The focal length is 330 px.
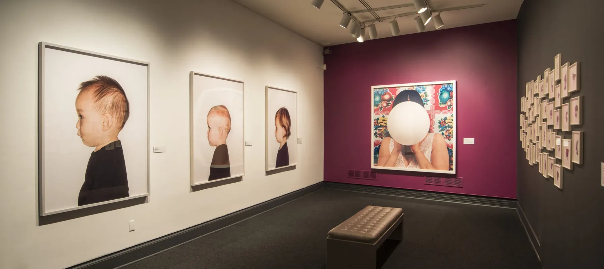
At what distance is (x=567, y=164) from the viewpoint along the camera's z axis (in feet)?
8.00

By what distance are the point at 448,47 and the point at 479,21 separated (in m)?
0.66

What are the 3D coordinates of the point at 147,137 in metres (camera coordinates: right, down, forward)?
(-1.71, 0.03, 3.67)

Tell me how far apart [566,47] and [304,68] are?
4893mm

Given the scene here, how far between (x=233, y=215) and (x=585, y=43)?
14.2 ft

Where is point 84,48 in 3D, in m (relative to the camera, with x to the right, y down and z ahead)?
(-2.04, -0.81, 3.11)

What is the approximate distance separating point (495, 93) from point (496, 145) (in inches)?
36.6

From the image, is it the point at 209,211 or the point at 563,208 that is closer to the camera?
the point at 563,208

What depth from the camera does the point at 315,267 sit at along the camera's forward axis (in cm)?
338

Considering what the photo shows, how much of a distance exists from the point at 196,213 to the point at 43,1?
9.04 feet

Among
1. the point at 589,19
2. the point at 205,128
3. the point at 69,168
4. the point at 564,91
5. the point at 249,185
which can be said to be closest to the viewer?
the point at 589,19

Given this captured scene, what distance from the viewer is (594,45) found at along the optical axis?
6.31 feet

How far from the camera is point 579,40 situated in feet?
7.25

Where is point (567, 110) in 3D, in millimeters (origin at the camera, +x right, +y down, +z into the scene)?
(1916, -171, 2395)

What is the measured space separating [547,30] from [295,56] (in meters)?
4.23

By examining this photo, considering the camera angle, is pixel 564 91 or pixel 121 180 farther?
pixel 121 180

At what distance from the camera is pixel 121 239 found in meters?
3.41

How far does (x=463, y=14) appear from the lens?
18.4 feet

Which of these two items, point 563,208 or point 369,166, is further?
point 369,166

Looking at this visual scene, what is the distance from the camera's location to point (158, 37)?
12.6ft

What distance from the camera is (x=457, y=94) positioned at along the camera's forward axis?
6.32m

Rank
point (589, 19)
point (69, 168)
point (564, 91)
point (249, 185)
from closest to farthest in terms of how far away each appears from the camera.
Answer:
1. point (589, 19)
2. point (564, 91)
3. point (69, 168)
4. point (249, 185)

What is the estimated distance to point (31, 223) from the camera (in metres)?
2.75
